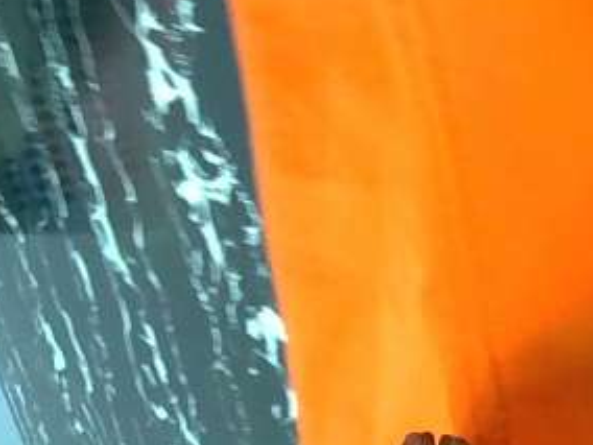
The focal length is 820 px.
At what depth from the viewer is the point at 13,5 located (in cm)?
37.2

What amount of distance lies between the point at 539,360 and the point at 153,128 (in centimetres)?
18.4

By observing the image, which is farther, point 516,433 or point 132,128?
point 132,128

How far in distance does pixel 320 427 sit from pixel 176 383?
0.145 metres

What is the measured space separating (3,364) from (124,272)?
1.253ft

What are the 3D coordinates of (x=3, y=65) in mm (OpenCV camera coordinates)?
(-130, -69, 414)

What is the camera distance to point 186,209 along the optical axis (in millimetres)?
291

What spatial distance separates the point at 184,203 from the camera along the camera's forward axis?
291mm

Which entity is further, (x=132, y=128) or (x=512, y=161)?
(x=132, y=128)

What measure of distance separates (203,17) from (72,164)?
0.159 meters

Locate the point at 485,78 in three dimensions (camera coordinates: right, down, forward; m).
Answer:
(0.032, -0.024, 0.139)

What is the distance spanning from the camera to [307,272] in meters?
0.210

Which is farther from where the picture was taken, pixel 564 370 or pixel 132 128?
pixel 132 128

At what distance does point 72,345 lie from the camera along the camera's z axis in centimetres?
49.5

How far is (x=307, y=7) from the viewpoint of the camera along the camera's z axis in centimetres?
18.2

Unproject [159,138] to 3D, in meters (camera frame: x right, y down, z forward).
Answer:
(-0.044, -0.027, 0.292)

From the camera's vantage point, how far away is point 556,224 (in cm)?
13.2

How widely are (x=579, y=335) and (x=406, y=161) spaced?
5.1 centimetres

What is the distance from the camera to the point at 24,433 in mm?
755

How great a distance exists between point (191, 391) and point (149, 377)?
1.95 inches

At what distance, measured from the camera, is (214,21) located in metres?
0.235
